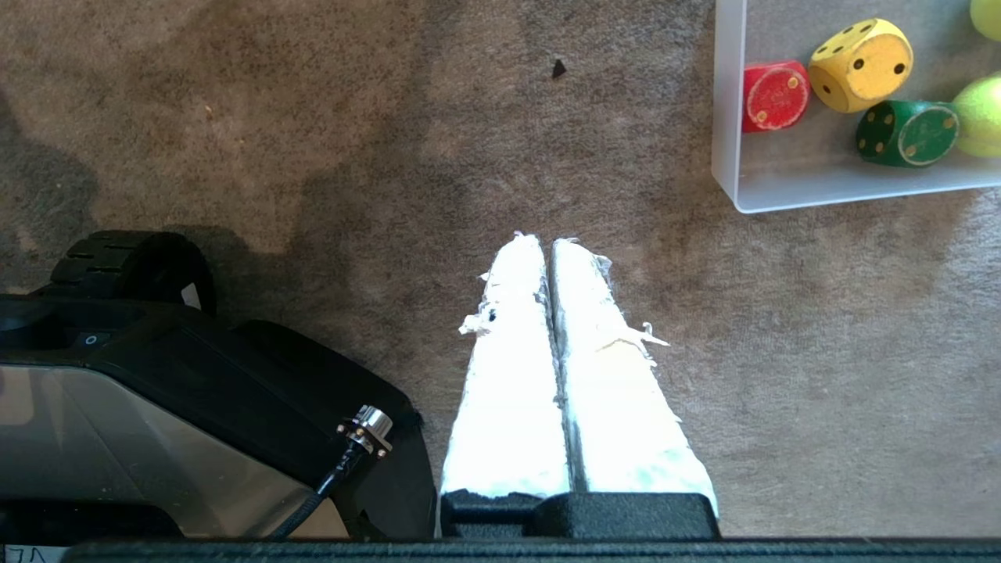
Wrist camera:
Input: Would a ruler show the red die at x=775, y=95 as wider than 4 in? Yes or no?
Output: no
Input: Between the yellow die at x=859, y=63 and the dark green die at x=906, y=132, what's the distance in inches? A rough figure will do.
Output: about 3 in
Input: distance camera the dark green die at x=906, y=132
In inches, please. A rough figure will do.
Output: about 15 in
